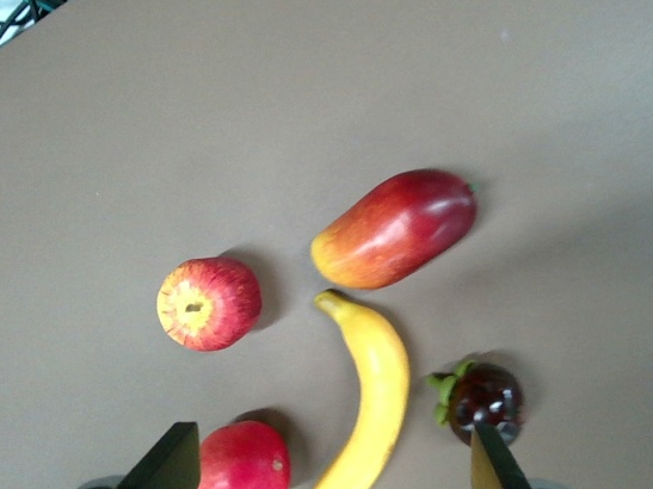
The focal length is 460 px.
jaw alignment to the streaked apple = 10.0 cm left; 2.6 cm up.
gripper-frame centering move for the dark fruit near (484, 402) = 9.2 cm right; 4.0 cm down.
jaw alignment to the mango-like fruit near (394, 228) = 3.0 cm right; 7.9 cm up.
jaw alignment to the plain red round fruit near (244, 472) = 7.9 cm left; 10.0 cm down.
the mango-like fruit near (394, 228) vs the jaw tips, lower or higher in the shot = Higher.
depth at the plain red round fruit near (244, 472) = 33.9 cm.
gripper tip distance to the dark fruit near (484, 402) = 18.1 cm.
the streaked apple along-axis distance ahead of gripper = 16.5 cm.
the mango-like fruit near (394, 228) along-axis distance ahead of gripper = 14.9 cm.
